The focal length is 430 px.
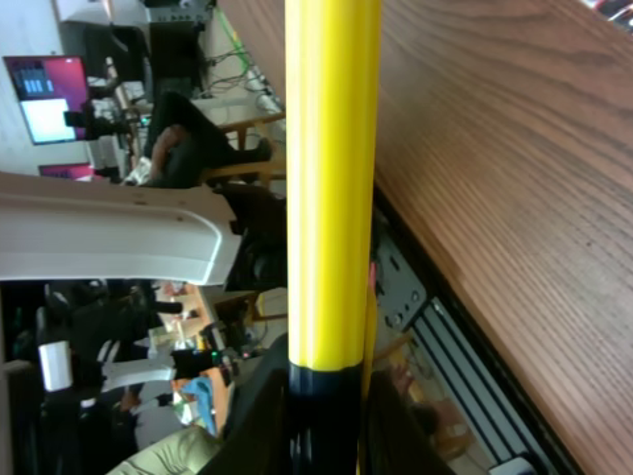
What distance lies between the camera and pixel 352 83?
62 mm

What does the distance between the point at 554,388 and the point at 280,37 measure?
0.498 meters

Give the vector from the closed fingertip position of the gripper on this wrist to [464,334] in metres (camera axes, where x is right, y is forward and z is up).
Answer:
(0.112, 0.235, -0.041)

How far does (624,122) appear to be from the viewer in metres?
0.213

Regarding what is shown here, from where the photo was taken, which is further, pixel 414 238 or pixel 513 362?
pixel 414 238

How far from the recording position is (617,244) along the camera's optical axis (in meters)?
0.228

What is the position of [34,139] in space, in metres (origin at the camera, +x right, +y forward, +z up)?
(-1.894, 2.941, 0.663)

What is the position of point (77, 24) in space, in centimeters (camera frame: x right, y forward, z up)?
(-196.3, 356.4, 175.2)

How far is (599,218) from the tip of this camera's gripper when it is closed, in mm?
215

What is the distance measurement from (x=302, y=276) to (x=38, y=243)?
0.243m

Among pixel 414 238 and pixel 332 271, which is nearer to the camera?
pixel 332 271

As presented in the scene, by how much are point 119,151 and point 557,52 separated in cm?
298.5

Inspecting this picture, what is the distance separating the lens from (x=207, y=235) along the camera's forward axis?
1.008 feet

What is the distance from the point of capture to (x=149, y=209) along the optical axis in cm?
28.7

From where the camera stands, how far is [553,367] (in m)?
0.280

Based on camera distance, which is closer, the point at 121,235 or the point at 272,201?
the point at 121,235

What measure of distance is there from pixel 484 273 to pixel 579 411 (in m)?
0.108

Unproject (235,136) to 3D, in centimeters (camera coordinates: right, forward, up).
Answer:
(-42.2, 226.0, 53.0)

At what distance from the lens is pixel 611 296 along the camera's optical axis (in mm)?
237

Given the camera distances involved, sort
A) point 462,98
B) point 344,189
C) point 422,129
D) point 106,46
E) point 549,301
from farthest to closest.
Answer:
1. point 106,46
2. point 422,129
3. point 462,98
4. point 549,301
5. point 344,189

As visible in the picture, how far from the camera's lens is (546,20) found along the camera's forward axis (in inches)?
9.42

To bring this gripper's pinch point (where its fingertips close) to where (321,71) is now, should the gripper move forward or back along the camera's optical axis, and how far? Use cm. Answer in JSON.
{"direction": "back", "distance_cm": 3.4}

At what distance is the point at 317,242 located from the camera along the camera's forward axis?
0.068m

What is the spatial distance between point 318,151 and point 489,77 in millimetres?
265

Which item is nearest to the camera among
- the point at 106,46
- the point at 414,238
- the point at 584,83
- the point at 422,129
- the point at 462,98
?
the point at 584,83

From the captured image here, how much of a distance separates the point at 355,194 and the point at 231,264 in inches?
10.68

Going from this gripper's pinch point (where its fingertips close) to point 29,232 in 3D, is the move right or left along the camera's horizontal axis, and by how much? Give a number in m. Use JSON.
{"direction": "left", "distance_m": 0.166}
